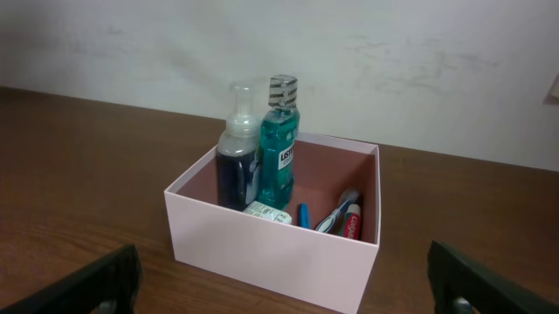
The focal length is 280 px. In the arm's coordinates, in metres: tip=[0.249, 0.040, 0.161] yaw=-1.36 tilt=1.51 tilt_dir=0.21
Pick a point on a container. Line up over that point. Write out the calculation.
Container: at (263, 240)
Going straight down, the gripper lands: below the picture
Offset right in the picture ~ -0.005 m
Offset up in the picture ~ 0.116 m
Picture right, in the arm's axes = (cos(yaw), sin(yaw)) = (cos(-1.36), sin(-1.36)) = (0.209, -0.978)
Picture up, in the arm's axes = (-sin(yaw), cos(yaw)) = (0.978, 0.209)
Move = offset right * picture right + offset up * picture up = -0.005 * (0.209, -0.978) + 0.116 * (0.978, 0.209) = (0.112, 0.029) m
Target = tip + move = (0.249, 0.040) + (0.112, 0.029) = (0.361, 0.069) m
Distance to move = sqrt(0.112**2 + 0.029**2) = 0.116 m
Lined up before the move (within 0.02 m)? 0.116 >= 0.02, so no
